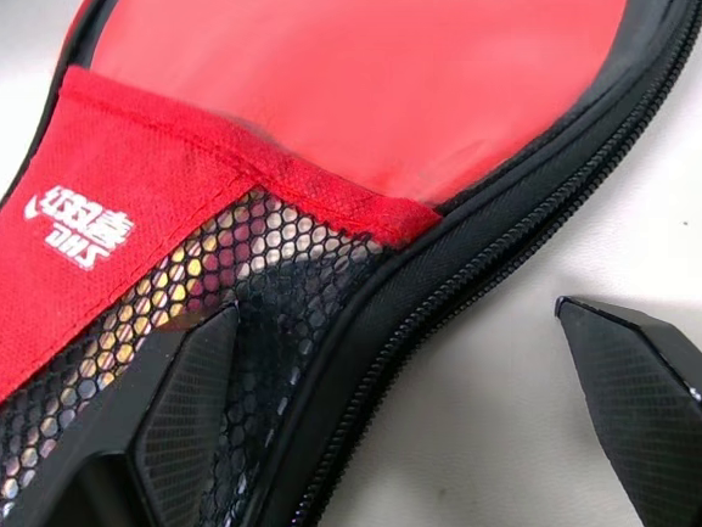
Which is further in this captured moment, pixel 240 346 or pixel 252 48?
pixel 252 48

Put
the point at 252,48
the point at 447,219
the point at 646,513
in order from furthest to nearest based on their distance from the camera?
the point at 252,48 → the point at 447,219 → the point at 646,513

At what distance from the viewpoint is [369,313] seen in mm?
94

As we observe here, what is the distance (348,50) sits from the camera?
12.2 cm

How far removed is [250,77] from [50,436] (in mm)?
98

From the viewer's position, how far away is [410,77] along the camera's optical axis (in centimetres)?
11.5

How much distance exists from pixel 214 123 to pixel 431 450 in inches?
3.65

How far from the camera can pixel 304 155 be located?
115 millimetres

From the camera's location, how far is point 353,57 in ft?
0.397

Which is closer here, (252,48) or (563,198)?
(563,198)

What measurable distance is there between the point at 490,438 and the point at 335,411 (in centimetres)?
3.7

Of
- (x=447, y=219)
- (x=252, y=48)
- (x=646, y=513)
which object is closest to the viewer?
(x=646, y=513)

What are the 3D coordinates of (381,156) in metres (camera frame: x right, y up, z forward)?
(0.007, 0.024, 0.110)

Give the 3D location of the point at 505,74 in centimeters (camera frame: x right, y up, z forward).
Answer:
(3.5, 4.3, 11.0)

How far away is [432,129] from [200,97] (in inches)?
2.54

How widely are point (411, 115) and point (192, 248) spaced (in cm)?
5.9

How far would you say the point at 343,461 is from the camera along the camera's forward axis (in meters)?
0.093

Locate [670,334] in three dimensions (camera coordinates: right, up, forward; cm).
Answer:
(5.1, -1.1, 7.6)

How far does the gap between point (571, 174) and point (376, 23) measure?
6.2cm

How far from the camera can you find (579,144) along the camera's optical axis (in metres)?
0.099

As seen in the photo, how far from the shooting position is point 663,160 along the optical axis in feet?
0.381

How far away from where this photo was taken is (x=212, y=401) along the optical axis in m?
0.081
